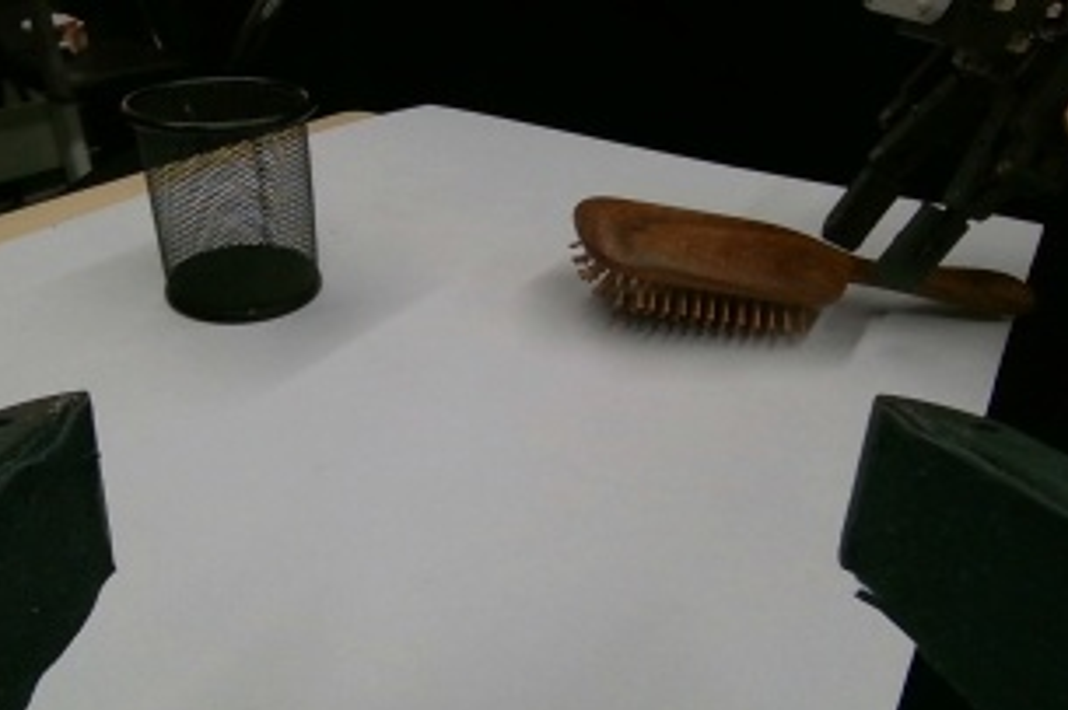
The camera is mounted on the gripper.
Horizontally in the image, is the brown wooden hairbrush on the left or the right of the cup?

right

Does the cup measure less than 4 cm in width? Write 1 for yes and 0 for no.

0

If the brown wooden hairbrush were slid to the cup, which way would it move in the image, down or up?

up

